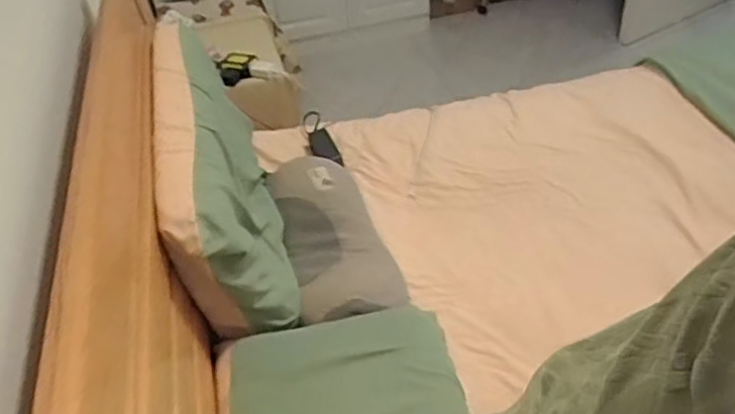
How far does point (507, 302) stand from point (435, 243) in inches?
8.07

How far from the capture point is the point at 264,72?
6.285 feet

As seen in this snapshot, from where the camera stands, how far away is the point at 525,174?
1502 mm

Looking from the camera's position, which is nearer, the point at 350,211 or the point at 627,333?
the point at 627,333

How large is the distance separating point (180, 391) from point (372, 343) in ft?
1.11

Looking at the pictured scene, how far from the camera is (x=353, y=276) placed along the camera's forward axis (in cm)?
122.9

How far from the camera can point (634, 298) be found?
1187 millimetres

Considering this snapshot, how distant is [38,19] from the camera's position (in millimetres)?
1073

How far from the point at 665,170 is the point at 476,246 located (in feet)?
1.64

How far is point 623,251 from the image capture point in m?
1.28

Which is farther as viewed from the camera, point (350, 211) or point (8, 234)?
point (350, 211)

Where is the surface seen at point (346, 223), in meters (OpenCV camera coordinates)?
(-0.041, 0.034, 1.323)

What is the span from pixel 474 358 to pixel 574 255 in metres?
0.34

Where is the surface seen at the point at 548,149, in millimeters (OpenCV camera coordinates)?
(441, -139, 1550)

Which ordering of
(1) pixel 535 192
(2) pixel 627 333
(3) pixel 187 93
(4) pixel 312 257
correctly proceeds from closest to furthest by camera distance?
(2) pixel 627 333 → (3) pixel 187 93 → (4) pixel 312 257 → (1) pixel 535 192

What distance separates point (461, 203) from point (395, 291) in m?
0.35

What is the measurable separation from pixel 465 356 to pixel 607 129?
0.76m

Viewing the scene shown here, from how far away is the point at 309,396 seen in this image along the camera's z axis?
37.95 inches

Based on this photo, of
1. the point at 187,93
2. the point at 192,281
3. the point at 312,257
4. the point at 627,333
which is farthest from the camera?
the point at 312,257

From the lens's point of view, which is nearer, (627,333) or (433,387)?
(627,333)

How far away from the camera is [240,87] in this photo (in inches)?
70.68

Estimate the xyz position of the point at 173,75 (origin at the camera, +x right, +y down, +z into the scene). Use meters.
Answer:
(-0.352, -0.240, 1.181)

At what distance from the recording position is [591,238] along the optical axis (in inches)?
52.02
